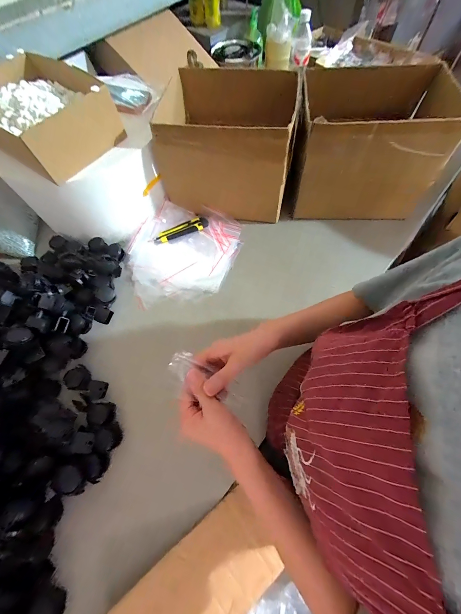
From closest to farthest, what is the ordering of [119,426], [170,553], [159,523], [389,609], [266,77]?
1. [389,609]
2. [170,553]
3. [159,523]
4. [119,426]
5. [266,77]

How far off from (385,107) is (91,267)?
2.931 feet

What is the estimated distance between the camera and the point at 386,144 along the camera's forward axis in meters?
0.517

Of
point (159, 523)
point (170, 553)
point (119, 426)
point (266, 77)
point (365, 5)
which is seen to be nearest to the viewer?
point (170, 553)

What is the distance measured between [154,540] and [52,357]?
393 mm

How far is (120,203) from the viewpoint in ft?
2.110

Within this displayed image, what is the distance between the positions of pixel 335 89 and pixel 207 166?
1.330 feet

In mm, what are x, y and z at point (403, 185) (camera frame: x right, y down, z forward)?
(416, -293, 604)

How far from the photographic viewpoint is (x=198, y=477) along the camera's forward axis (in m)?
0.457

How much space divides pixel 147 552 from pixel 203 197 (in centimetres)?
76.4

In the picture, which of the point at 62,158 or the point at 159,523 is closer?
the point at 159,523

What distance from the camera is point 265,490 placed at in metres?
0.327

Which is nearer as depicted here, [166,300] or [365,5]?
[166,300]

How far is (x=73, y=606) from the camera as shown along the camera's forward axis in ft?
1.309

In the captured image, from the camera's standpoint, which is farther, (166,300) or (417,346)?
(166,300)

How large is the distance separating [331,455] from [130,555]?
0.430m

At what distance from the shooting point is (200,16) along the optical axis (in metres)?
1.116

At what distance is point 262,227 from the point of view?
2.296 ft

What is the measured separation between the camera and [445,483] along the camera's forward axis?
0.164 metres

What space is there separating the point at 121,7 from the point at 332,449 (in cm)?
128.4

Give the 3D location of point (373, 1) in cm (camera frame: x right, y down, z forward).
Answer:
(61.6, -131.2, 107.9)

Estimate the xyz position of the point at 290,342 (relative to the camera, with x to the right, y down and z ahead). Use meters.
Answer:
(0.103, 0.061, 0.432)

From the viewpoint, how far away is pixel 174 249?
67.4cm
